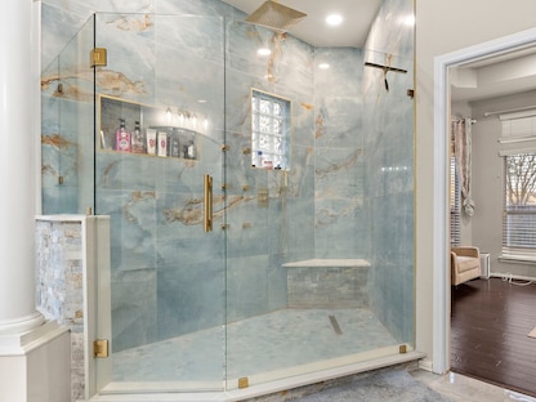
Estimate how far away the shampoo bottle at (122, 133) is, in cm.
249.6
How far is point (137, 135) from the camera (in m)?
2.562
